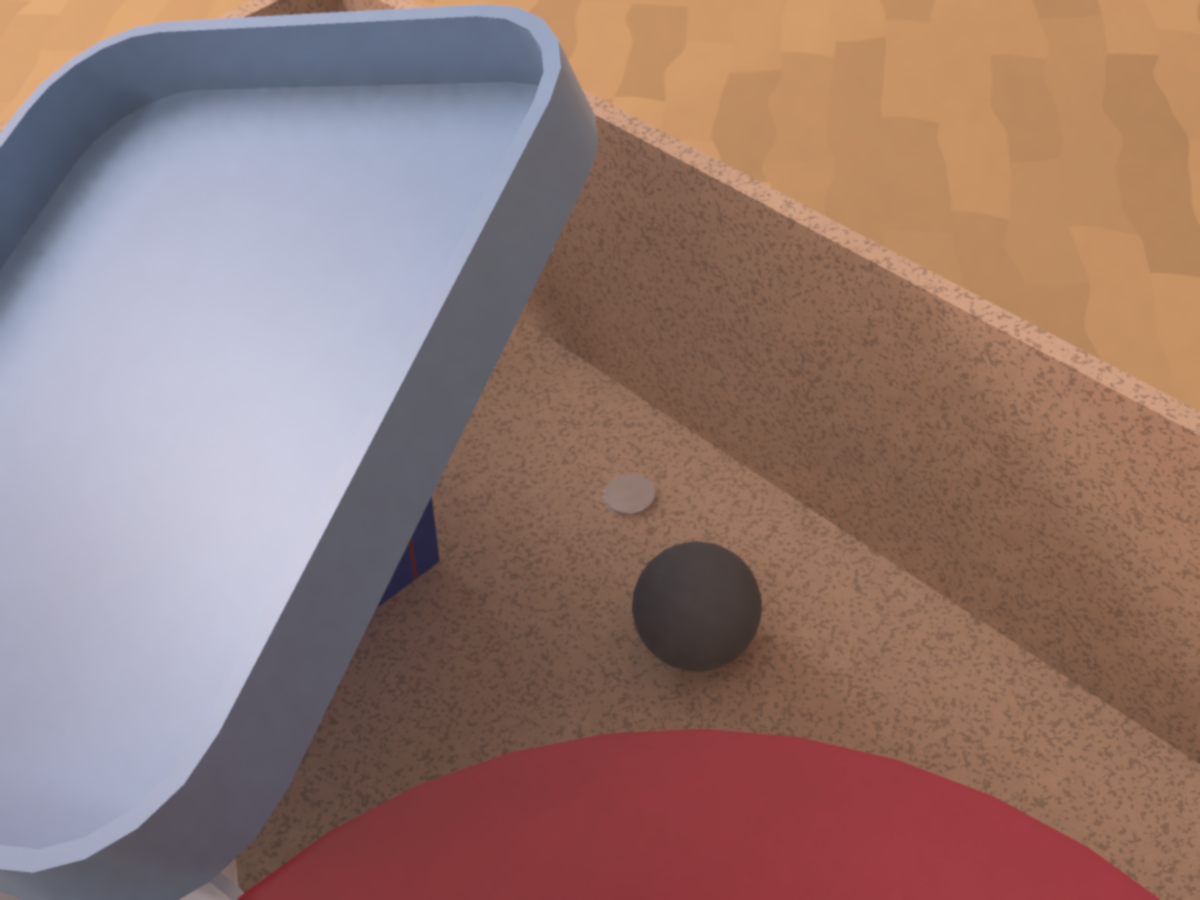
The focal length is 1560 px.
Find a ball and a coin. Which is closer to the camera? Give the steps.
Ball: at (697, 606), depth: about 45.8 cm
Coin: at (629, 495), depth: about 53.6 cm
Comparison: 45.8 < 53.6
Closer: ball
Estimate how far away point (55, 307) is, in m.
0.46
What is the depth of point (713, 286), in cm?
49.9
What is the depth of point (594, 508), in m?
0.54
